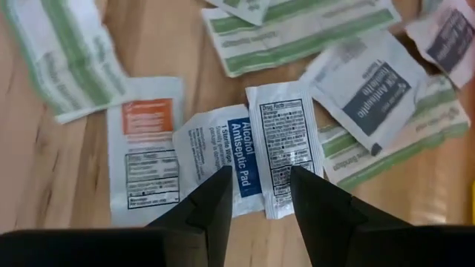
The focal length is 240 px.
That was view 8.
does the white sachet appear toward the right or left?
right
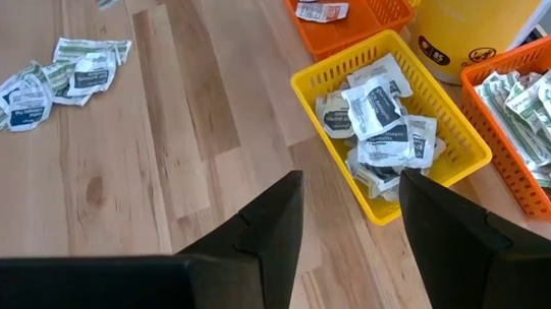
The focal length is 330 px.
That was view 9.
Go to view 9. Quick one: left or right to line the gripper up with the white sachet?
right
